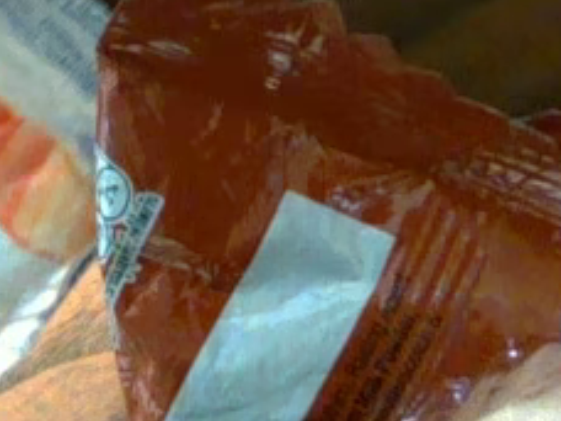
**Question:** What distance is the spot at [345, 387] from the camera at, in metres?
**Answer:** 0.063 m

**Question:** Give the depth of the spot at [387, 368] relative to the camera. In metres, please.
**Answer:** 0.062 m

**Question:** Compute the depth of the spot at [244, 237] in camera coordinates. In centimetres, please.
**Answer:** 6.0 cm

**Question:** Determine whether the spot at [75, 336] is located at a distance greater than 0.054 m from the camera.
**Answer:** yes

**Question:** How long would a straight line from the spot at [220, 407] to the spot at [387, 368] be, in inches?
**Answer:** 0.5 in

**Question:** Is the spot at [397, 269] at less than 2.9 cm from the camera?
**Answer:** no

